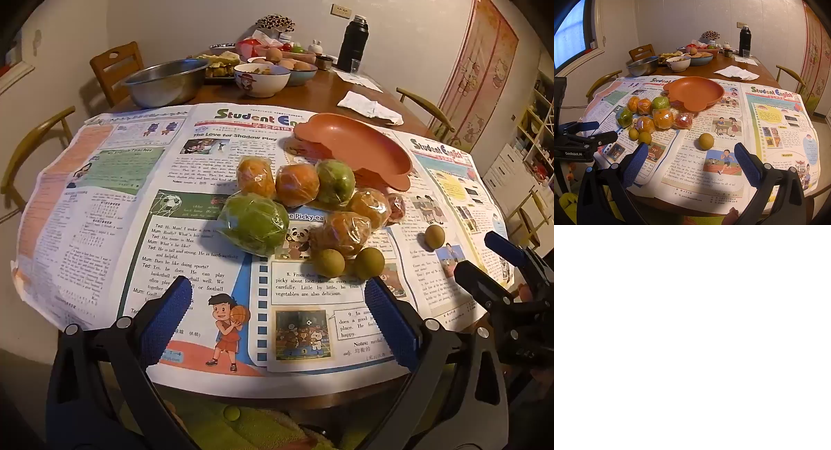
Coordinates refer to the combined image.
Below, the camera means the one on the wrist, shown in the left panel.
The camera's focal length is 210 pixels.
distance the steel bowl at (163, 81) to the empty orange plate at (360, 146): 13.2 in
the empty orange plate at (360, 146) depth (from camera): 11.4 in
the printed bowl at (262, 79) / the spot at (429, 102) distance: 48.3 in
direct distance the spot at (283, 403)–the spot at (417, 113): 75.1 in
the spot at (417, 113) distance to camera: 50.5 in
